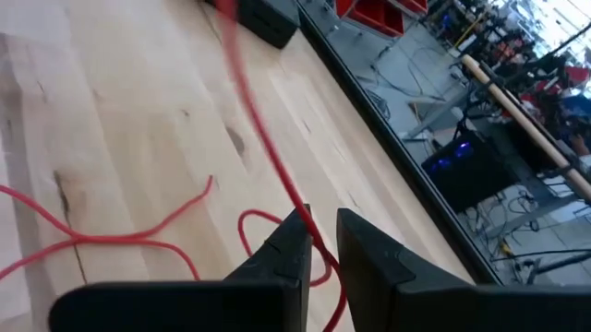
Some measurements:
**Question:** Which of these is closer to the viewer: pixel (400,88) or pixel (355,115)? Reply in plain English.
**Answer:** Looks like pixel (355,115).

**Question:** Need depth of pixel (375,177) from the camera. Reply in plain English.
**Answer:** Close to 1 foot.

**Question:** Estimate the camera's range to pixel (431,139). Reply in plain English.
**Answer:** It's 9 feet away.

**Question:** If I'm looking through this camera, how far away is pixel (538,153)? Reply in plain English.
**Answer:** Pixel (538,153) sits about 6 feet away.

